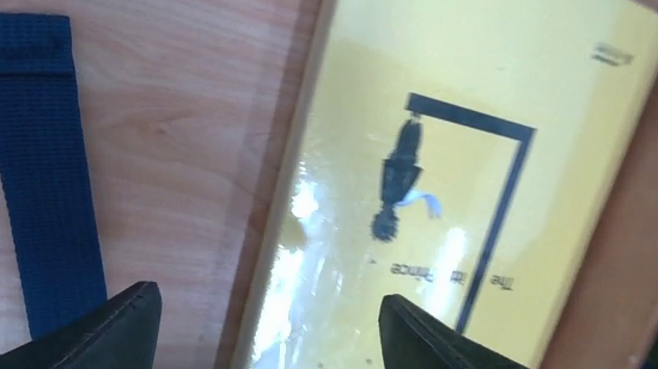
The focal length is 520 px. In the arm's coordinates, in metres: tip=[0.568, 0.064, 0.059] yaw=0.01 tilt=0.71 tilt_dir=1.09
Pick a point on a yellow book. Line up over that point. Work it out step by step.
Yellow book: at (483, 62)
Spot straight below the gripper: (230, 261)
Error right in the picture ≈ 0.086 m
Error up in the picture ≈ 0.068 m
Picture right, in the arm's axes = (cos(yaw), sin(yaw)) = (cos(0.01), sin(0.01)) = (1.000, 0.010)
Picture up, in the arm's axes = (-sin(yaw), cos(yaw)) = (-0.010, 1.000)
Move = error right * picture right + error up * picture up = 0.086 * (1.000, 0.010) + 0.068 * (-0.010, 1.000) = (0.085, 0.069) m
Goal = tip + move = (0.568, 0.064) + (0.085, 0.069) = (0.653, 0.133) m
Distance to move = sqrt(0.085^2 + 0.069^2) = 0.109 m
Already lined up (within 0.02 m)? 0.109 >= 0.02, so no
